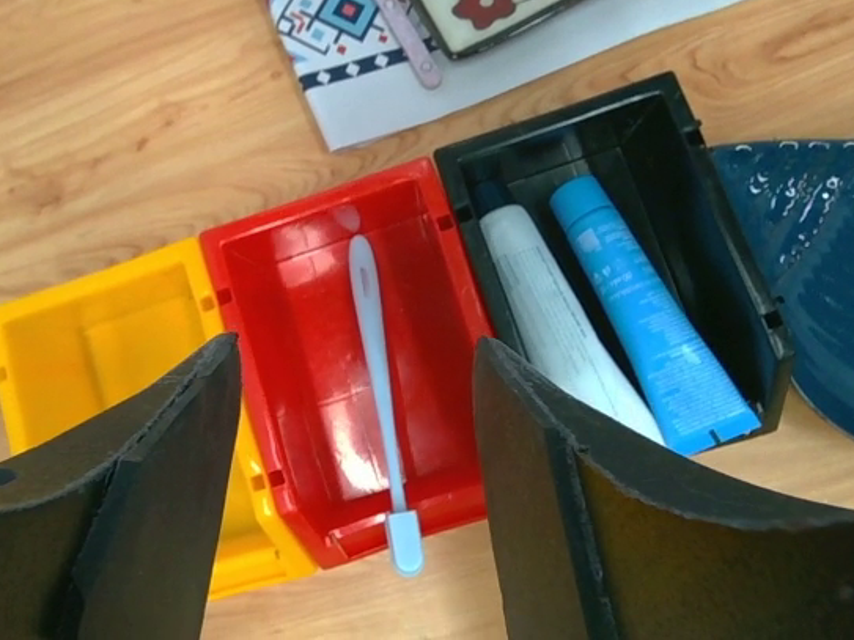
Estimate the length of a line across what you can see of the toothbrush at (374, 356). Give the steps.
Physical size ~ 18.0 cm
Edge pixels: (354, 237), (411, 576)
Size in the image = sqrt((411 - 354)**2 + (576 - 237)**2) = 344 px
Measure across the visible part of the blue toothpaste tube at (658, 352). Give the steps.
Physical size ~ 14.8 cm
Edge pixels: (551, 195), (720, 444)
Size in the image = sqrt((720 - 551)**2 + (444 - 195)**2) = 301 px
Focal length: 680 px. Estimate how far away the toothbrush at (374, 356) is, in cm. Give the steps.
Distance = focal length * physical size / size in the image = 680 * 18.0 / 344 = 35.6 cm
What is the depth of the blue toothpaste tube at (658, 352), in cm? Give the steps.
Distance = focal length * physical size / size in the image = 680 * 14.8 / 301 = 33.4 cm
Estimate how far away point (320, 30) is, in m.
0.410
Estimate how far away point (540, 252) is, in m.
0.353
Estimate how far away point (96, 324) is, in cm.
40.8
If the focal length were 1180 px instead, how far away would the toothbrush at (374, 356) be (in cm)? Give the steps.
Distance = focal length * physical size / size in the image = 1180 * 18.0 / 344 = 61.7 cm
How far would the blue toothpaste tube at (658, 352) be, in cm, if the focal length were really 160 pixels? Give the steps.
Distance = focal length * physical size / size in the image = 160 * 14.8 / 301 = 7.9 cm
